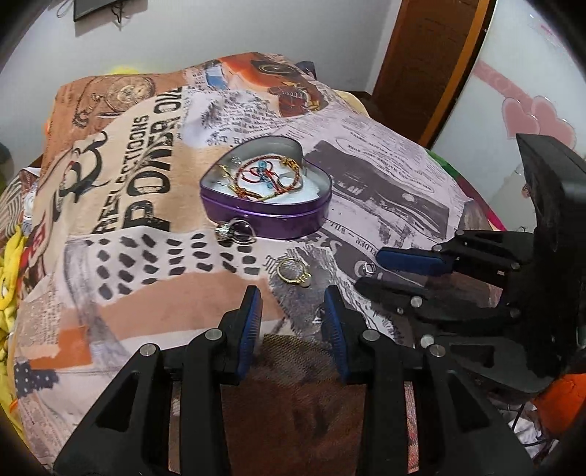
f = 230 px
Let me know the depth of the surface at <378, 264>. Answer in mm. 163 millimetres
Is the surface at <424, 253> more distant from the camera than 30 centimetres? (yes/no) No
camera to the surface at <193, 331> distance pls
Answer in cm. 10 centimetres
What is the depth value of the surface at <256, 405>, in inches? 3 inches
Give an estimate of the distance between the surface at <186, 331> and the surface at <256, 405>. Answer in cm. 5 centimetres
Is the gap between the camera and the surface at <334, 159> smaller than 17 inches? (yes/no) Yes
